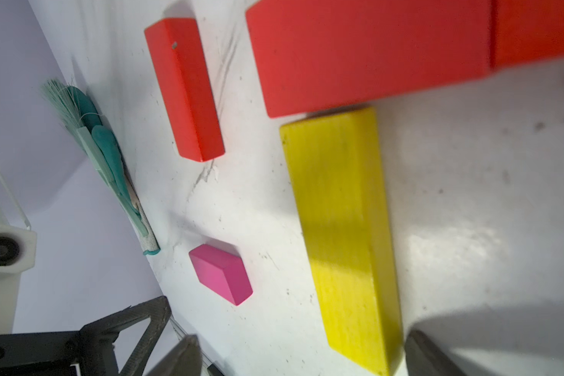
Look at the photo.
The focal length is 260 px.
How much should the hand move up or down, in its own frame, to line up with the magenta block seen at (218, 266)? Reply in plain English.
The up/down offset of the magenta block seen at (218, 266) from the tool axis, in the gripper's own frame, is 2.7 cm down.
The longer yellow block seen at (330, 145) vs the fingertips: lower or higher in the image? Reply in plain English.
The longer yellow block seen at (330, 145) is higher in the image.
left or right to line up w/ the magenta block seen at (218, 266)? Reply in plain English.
I'm going with left.
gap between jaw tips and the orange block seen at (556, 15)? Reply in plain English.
10.2 cm.
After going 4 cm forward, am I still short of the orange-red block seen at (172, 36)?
Yep
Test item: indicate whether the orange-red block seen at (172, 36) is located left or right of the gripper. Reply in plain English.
Should be left.
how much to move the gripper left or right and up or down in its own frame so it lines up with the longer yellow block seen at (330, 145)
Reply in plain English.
Move the gripper 0.7 cm right and 6.8 cm up.
